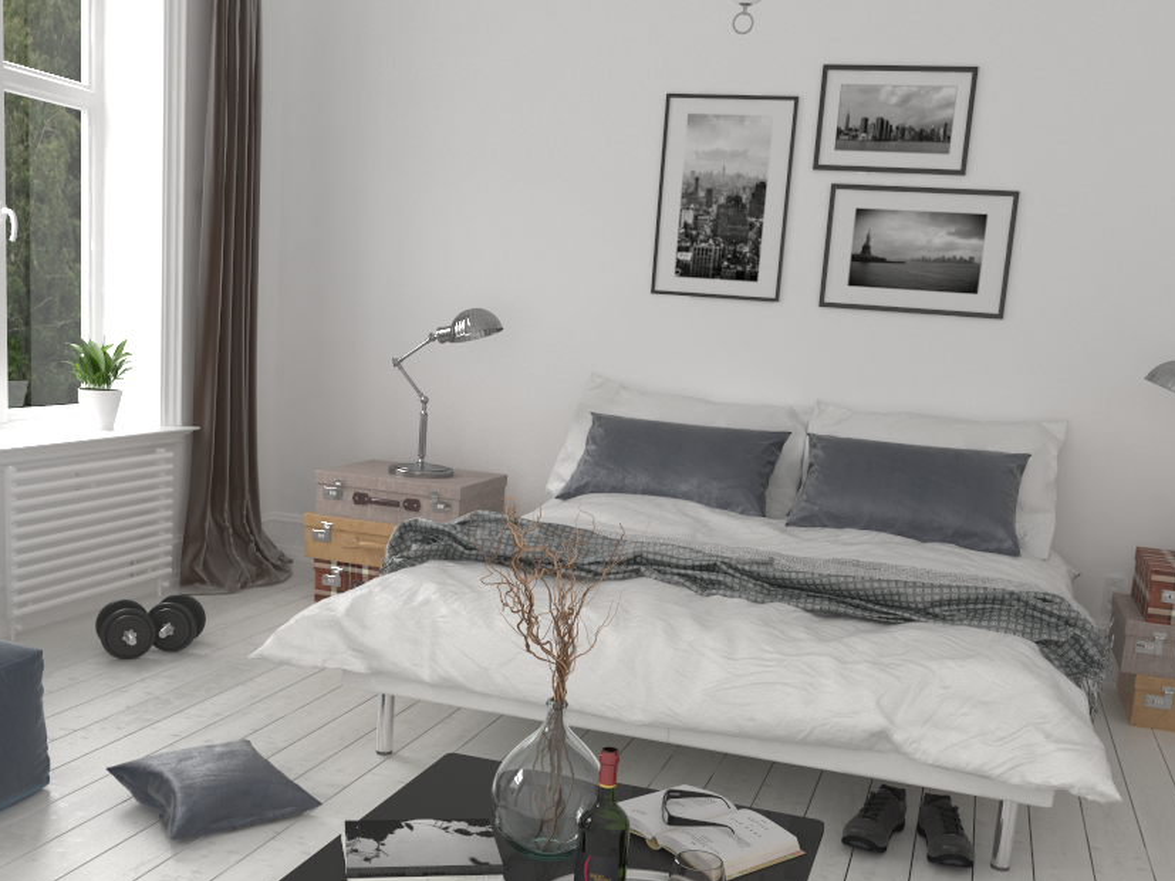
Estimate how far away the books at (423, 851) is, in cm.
216.5
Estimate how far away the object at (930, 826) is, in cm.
317.4
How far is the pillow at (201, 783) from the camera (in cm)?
310.3
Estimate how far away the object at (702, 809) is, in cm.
237.4
